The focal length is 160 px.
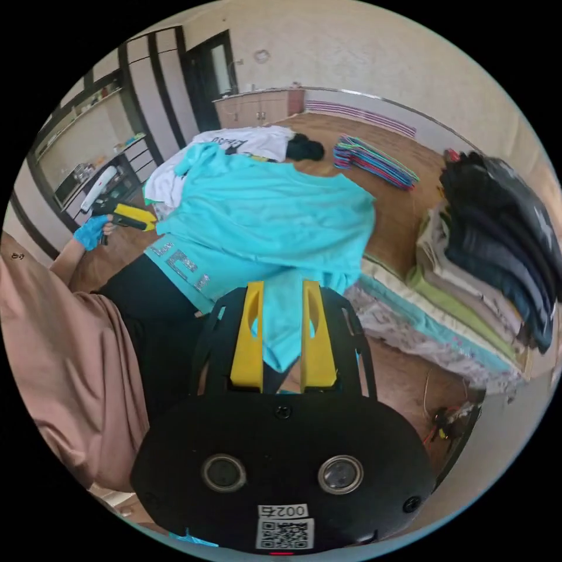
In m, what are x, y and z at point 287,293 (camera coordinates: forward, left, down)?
(0.304, -0.008, 0.016)

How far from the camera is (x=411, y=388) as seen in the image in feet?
2.333

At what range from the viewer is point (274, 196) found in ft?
1.584

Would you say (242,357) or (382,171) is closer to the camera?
(242,357)

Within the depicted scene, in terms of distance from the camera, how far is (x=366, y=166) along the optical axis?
23.24 inches

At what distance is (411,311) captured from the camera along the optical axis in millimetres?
364

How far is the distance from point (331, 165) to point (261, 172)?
0.333 meters

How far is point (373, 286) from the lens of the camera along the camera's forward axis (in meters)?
0.389

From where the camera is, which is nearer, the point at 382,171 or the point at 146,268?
the point at 146,268

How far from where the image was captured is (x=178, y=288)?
35.0cm

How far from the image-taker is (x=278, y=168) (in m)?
0.563

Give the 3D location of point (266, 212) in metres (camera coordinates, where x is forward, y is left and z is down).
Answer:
(0.443, 0.048, -0.205)

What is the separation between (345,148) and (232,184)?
494 mm

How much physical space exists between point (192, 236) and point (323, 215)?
363 mm

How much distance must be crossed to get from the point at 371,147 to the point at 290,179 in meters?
0.511

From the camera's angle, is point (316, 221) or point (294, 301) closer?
point (294, 301)

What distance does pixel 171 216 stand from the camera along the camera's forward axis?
428 mm

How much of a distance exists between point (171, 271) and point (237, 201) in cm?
28.8

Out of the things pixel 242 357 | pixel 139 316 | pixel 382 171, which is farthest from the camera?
pixel 382 171

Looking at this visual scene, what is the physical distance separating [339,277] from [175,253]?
16.00 inches

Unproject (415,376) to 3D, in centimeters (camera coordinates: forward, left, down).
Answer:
(73.9, -85.5, 58.9)

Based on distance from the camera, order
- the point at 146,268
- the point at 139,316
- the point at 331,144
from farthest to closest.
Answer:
the point at 331,144, the point at 146,268, the point at 139,316

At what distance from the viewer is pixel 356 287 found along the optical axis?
440 millimetres
